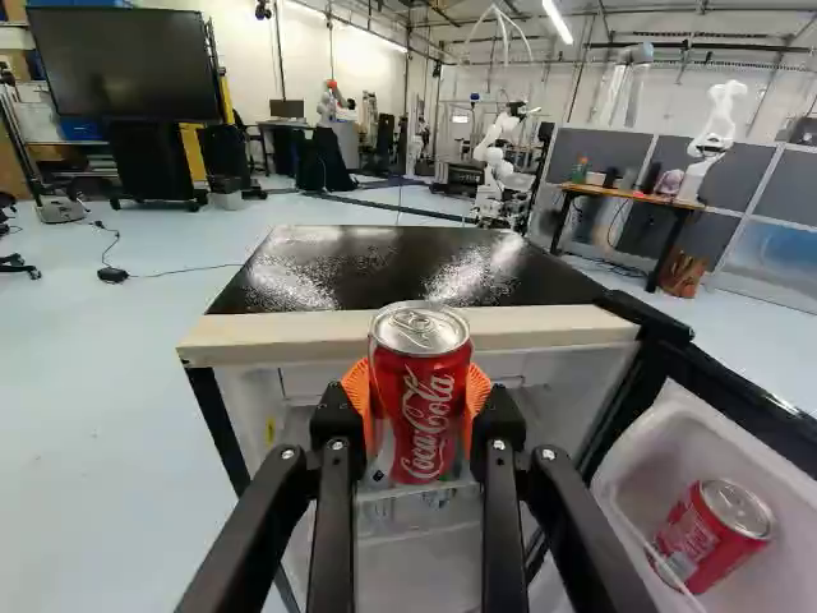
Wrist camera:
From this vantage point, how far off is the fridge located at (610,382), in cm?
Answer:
Estimated at 35.9 cm.
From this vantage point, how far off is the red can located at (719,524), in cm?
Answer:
Estimated at 22.5 cm.
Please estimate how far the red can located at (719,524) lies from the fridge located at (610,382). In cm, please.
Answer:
The distance is about 15.7 cm.
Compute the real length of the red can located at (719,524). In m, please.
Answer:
0.094 m, roughly.
